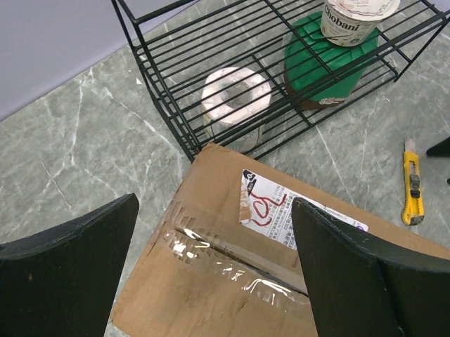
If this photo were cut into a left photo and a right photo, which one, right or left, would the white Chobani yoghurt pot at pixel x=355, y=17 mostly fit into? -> right
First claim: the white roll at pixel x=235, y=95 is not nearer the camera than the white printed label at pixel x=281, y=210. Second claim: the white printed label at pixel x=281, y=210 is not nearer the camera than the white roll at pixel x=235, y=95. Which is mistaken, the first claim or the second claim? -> the second claim
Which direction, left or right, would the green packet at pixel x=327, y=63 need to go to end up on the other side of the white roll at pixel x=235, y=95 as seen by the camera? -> left
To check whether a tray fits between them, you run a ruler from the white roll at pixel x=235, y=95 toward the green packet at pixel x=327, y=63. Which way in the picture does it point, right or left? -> right
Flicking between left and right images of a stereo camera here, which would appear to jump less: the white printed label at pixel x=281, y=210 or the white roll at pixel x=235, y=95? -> the white roll
